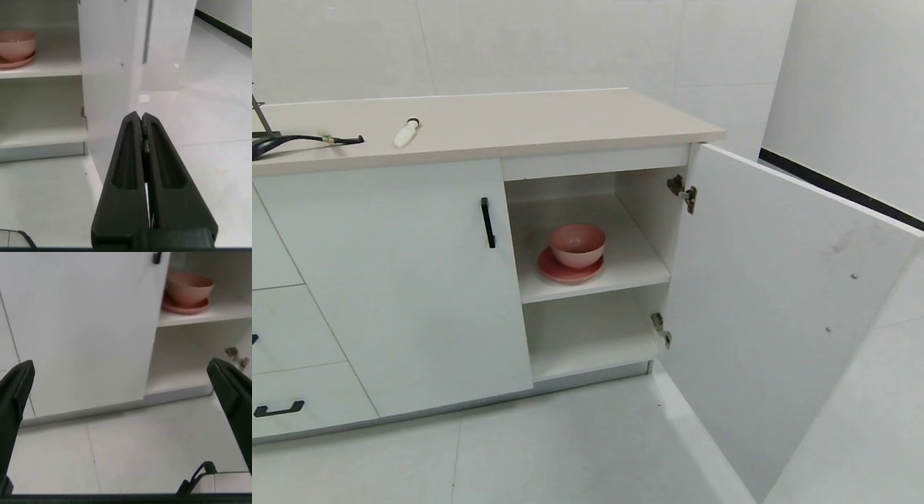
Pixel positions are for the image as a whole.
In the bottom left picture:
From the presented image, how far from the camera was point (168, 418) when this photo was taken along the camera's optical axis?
898 millimetres

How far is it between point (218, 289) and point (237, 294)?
75mm

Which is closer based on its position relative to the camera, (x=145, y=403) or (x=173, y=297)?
(x=173, y=297)

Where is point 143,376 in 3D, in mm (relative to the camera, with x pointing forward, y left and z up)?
(743, -54, 2)

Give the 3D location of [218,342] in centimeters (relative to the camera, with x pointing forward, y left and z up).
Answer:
(95.1, -36.6, 14.0)

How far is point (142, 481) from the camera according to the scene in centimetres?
71.3

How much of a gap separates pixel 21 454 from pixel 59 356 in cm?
37.5

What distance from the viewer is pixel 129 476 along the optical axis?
0.719 m

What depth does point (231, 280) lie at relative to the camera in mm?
851

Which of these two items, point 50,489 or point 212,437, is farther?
point 212,437

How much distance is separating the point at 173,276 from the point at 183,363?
1.157 feet

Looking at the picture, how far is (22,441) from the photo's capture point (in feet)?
2.503

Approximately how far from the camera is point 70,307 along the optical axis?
0.532 metres

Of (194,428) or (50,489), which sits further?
(194,428)

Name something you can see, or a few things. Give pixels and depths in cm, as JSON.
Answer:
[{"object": "bowl", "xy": [190, 287], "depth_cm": 68.4}]

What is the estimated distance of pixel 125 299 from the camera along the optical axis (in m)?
0.561

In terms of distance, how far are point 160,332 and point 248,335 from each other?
387mm

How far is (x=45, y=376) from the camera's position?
63.4 centimetres
